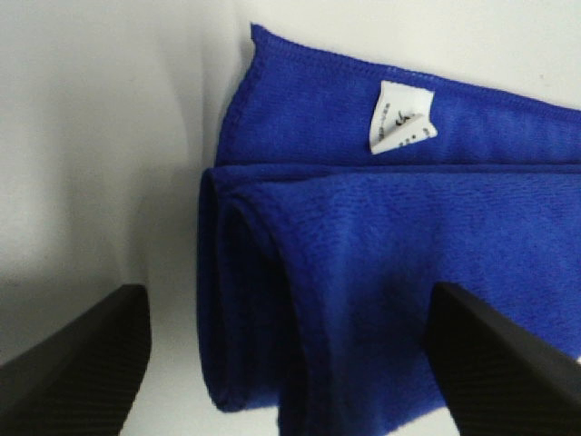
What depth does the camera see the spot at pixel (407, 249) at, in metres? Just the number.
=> 0.119
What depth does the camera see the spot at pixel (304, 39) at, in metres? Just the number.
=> 0.155
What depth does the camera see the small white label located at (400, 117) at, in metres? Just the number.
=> 0.166
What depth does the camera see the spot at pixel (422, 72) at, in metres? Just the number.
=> 0.175
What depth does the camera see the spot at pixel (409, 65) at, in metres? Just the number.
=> 0.173
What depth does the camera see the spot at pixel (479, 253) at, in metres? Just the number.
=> 0.135
